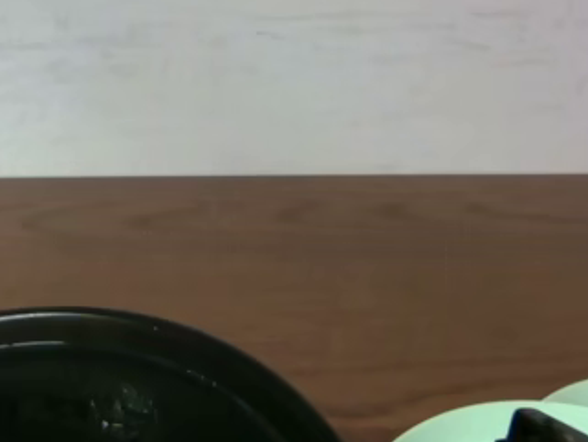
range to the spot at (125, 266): 46.0 centimetres
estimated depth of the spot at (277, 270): 46.1 centimetres
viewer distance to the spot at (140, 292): 42.9 centimetres
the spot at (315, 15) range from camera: 55.9 centimetres
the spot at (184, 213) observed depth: 54.3 centimetres
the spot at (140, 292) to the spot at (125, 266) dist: 4.0 centimetres
